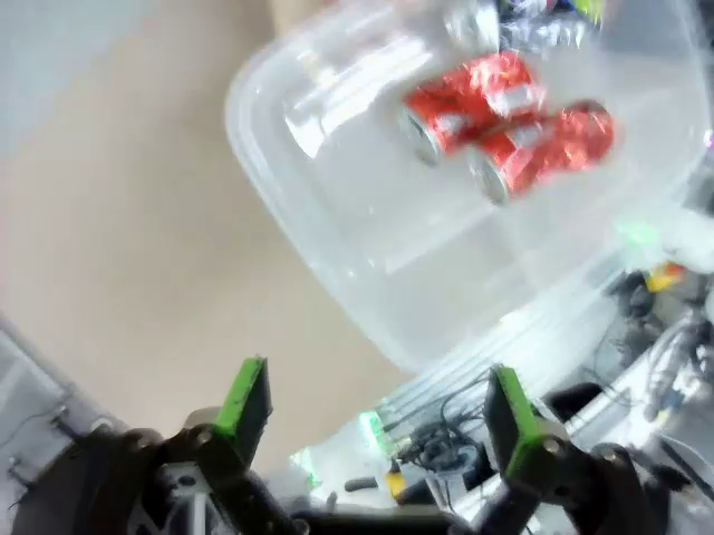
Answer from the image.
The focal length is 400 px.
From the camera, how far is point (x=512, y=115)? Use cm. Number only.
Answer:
24.7
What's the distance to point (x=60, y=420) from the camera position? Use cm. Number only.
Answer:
138.7
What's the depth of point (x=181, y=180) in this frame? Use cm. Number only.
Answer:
39.7
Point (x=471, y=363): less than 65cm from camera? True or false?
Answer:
false
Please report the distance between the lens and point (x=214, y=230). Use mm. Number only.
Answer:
431
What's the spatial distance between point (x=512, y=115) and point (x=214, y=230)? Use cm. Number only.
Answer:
32.7
